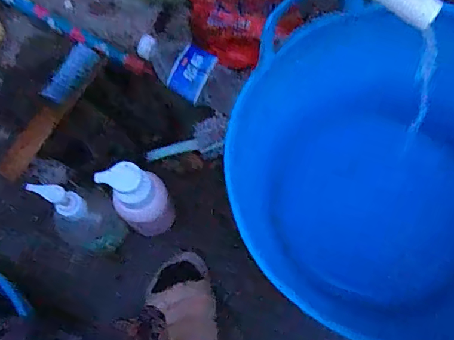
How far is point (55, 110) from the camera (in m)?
0.576
